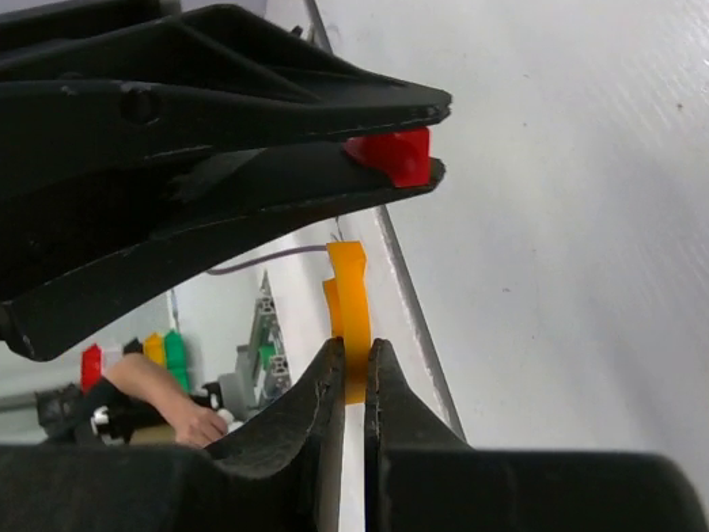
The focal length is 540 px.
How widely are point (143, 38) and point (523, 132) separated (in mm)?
207

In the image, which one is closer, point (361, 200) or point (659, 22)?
point (361, 200)

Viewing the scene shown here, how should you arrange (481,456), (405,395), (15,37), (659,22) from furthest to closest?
(659,22), (15,37), (405,395), (481,456)

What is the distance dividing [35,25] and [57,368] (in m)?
2.616

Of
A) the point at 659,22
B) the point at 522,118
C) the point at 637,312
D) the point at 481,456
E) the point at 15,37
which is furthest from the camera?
the point at 522,118

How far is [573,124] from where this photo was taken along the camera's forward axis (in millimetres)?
253

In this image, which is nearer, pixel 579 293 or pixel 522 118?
pixel 579 293

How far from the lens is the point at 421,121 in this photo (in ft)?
0.471

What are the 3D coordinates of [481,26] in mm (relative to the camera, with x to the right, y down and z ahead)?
(75, -141, 315)

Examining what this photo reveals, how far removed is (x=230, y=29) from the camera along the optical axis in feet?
0.547

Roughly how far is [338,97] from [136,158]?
0.180 feet

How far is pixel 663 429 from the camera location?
0.218m

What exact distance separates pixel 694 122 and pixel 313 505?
0.203 metres

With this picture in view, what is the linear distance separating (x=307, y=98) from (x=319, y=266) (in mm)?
551

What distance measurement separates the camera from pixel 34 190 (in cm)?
11.7

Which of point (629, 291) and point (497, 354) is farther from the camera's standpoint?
point (497, 354)

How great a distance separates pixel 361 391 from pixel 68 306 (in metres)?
0.077

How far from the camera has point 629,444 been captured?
0.774 ft

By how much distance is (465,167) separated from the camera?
0.347 metres

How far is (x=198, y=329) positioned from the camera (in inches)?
96.08

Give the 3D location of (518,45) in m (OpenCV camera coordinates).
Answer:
(0.088, -0.118, 0.286)

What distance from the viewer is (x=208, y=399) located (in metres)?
1.151

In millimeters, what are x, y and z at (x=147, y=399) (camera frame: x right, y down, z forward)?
(-435, 282, 1132)
